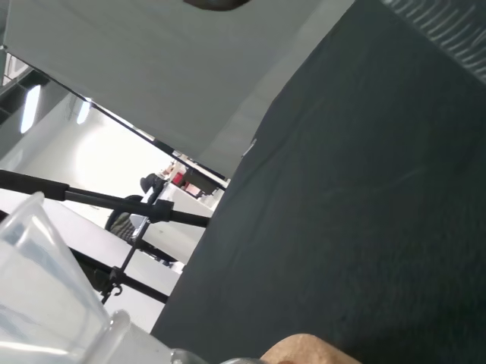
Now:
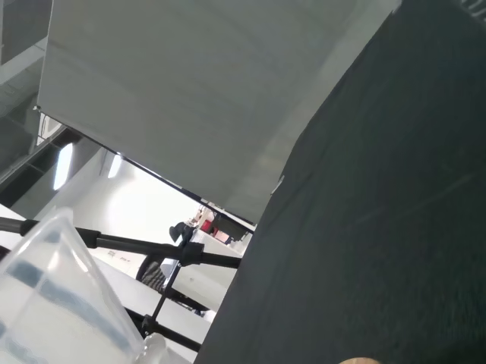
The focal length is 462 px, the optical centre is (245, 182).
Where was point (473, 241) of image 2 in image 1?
[418, 232]
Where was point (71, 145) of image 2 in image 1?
[38, 88]
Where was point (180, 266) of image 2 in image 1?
[149, 223]
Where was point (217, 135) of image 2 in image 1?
[192, 89]
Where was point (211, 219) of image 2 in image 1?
[183, 172]
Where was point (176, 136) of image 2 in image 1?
[150, 88]
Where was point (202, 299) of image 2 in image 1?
[171, 251]
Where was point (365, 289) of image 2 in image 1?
[321, 264]
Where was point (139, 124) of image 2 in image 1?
[111, 73]
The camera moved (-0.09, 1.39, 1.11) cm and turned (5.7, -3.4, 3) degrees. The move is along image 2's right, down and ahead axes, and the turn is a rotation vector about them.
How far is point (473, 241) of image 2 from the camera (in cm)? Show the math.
In image 1: (418, 232)
Lens distortion: small
Without the rotation = (418, 232) rotated by (-5.7, 3.4, -3) degrees = (457, 271)
Shift in y = 271 - 241 = 30 px
Pixels from centre = 271 - 182 = 89 px
Depth = (focal length * move down - pixels from centre * move ahead) / shift = (462 * 1.39 - 89 * 1.11) / 30 = (642.18 - 98.79) / 30 = 543.39 / 30 = 18.1 cm
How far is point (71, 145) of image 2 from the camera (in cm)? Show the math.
In image 1: (38, 88)
Lens distortion: small
Without the rotation = (38, 88) rotated by (-5.7, 3.4, -3) degrees = (69, 147)
Shift in x = 69 - 71 = -2 px, too small to triangulate
Estimated depth: about 630.3 cm
